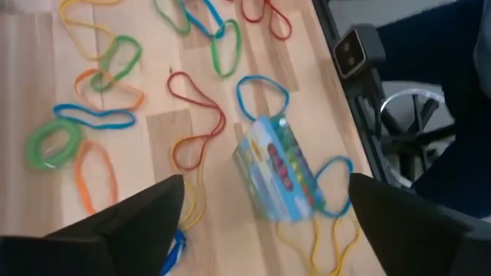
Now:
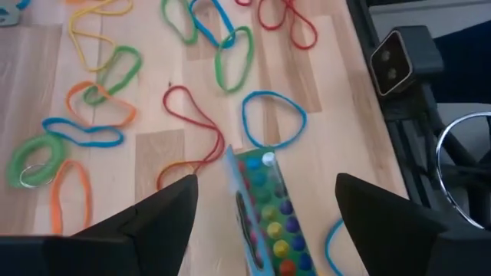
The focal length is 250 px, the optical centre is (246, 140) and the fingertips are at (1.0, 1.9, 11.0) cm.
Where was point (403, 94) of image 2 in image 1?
[358, 76]
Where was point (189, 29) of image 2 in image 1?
[181, 20]
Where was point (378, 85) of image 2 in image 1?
[340, 69]
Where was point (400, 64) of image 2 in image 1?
[356, 53]
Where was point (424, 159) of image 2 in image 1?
[374, 124]
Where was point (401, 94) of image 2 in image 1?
[357, 76]
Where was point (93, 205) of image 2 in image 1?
[116, 180]
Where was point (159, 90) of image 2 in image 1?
[162, 75]
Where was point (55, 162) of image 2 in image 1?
[73, 143]
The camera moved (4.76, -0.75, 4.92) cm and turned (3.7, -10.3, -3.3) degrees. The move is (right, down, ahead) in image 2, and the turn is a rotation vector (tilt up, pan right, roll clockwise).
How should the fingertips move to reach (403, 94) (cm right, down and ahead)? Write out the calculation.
Same point in image 1: (358, 76)
Lens distortion: small
With the camera's turn undone = (358, 76) rotated by (-3.7, 10.3, 3.3) degrees = (419, 96)
Parallax in x = 419 - 403 = 16 px
Pixels from centre = 419 - 246 = 173 px
Depth = (focal length · move right - pixels from centre · move ahead) / parallax = (250 · 4.76 - 173 · 4.92) / 16 = (1190 - 851.16) / 16 = 338.84 / 16 = 21.2 cm
Right of the camera = (x - centre x) · depth / focal length = (403 - 246) · 21.2 / 250 = 13.3 cm
Down from the camera = (y - centre y) · depth / focal length = (94 - 140) · 21.2 / 250 = -3.9 cm
From the fingertips = (right, down, depth) - fingertips = (13.3, -3.9, 21.2) - (1.0, 1.9, 11.0) = (12.3, -5.8, 10.2) cm
Is that point where the fingertips would close? no
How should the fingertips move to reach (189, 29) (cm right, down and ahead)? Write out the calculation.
Same point in image 1: (181, 20)
Lens distortion: small
With the camera's turn undone = (181, 20) rotated by (-3.7, 10.3, 3.3) degrees = (235, 40)
Parallax in x = 235 - 189 = 46 px
Pixels from centre = 235 - 246 = -11 px
Depth = (focal length · move right - pixels from centre · move ahead) / parallax = (250 · 4.76 - (-11) · 4.92) / 46 = (1190 - (-54.12)) / 46 = 1244.12 / 46 = 27.0 cm
Right of the camera ≈ -6.3 cm
Down from the camera ≈ -12.1 cm
From the fingertips = (right, down, depth) - fingertips = (-6.3, -12.1, 27.0) - (1.0, 1.9, 11.0) = (-7.3, -14.0, 16.0) cm
Is that point where the fingertips would close? no
